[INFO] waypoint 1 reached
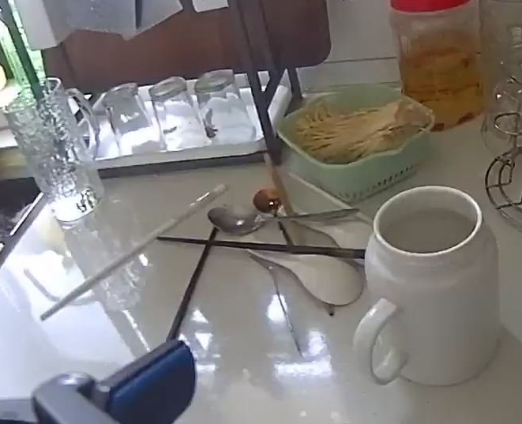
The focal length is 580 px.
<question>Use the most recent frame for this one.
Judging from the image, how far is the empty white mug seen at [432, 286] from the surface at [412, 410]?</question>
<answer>0.111 m</answer>
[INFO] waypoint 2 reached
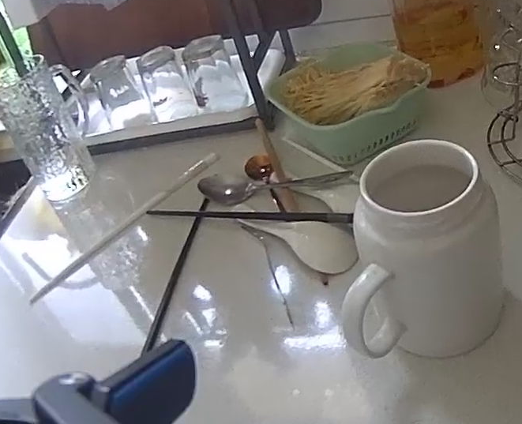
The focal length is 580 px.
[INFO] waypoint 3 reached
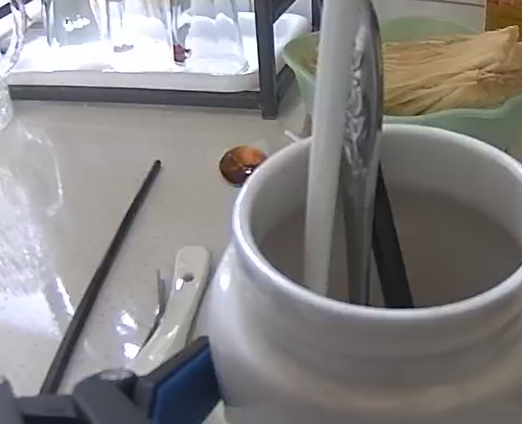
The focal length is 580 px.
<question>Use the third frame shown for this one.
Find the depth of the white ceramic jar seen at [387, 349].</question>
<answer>0.081 m</answer>
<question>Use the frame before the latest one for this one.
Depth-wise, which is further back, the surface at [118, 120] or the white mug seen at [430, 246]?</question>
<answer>The surface at [118, 120]</answer>
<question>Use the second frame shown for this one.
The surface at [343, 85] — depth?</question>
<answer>0.554 m</answer>
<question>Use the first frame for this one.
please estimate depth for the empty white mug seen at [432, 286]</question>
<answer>0.343 m</answer>
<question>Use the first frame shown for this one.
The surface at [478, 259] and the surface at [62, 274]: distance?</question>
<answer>0.470 m</answer>
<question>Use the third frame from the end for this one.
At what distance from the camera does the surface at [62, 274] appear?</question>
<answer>0.637 m</answer>
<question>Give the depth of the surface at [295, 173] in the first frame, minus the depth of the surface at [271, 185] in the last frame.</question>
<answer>0.560 m</answer>
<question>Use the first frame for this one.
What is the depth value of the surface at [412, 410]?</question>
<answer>0.393 m</answer>
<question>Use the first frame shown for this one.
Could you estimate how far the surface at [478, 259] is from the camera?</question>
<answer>0.341 m</answer>
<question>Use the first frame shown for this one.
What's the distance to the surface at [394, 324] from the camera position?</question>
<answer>0.371 m</answer>
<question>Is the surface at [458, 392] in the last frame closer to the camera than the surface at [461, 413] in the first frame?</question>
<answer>Yes</answer>
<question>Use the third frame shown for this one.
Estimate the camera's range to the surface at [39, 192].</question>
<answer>0.378 m</answer>
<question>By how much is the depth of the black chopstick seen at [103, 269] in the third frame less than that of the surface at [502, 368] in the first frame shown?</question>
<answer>0.088 m</answer>
